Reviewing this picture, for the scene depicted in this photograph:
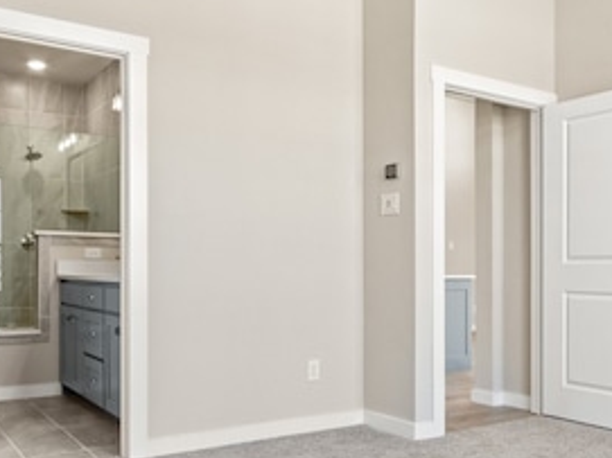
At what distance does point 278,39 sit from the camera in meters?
4.02

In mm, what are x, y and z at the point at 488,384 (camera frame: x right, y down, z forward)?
(1253, 1065, 4814)

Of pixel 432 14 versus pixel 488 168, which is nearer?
pixel 432 14

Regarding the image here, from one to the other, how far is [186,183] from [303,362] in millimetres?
1160

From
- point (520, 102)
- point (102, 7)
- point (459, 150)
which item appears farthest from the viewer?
point (459, 150)

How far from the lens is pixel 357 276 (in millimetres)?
4218

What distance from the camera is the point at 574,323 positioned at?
4.17 m

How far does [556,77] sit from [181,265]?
260 centimetres

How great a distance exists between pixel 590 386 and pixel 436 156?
5.28 ft

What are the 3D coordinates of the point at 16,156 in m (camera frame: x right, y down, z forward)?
(-2.25, -0.56, 5.98)

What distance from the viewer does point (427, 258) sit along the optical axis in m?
3.88

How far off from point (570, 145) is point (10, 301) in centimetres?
426

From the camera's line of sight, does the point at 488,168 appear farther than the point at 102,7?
Yes

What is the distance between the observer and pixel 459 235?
7.12 m

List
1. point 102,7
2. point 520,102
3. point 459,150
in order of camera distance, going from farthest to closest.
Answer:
point 459,150, point 520,102, point 102,7

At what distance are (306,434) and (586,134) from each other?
2356 mm

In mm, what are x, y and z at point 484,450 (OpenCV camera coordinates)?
(899, 1112, 3529)

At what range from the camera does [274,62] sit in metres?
3.99

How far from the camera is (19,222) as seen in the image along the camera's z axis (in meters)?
5.95

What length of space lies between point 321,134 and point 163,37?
3.26ft

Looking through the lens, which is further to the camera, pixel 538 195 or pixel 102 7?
pixel 538 195

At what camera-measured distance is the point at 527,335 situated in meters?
4.62

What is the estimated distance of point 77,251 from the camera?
583 centimetres
